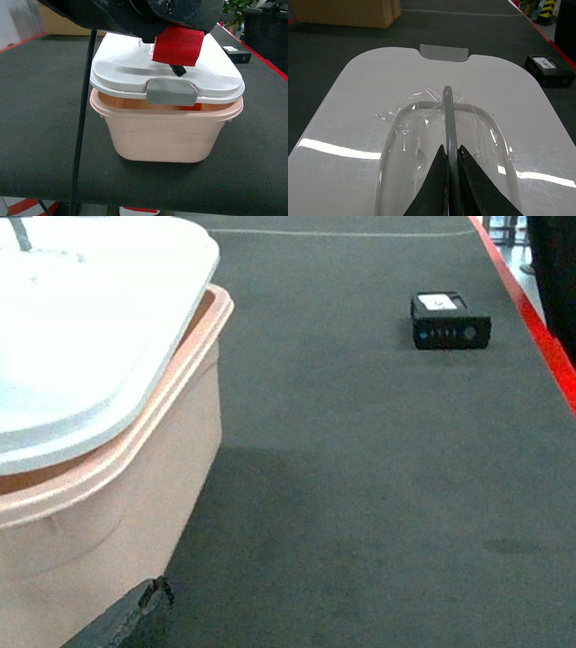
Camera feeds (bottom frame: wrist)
how much do we shift the wrist sideways to center the fingers on the box at (43, 536)
I need it in cm. Format: JSON Positive means left. Answer: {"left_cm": 14.6}
What forward distance along the tool axis separates the fingertips from the box at (43, 536), in cm? Format: JSON Answer: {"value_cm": 13.0}
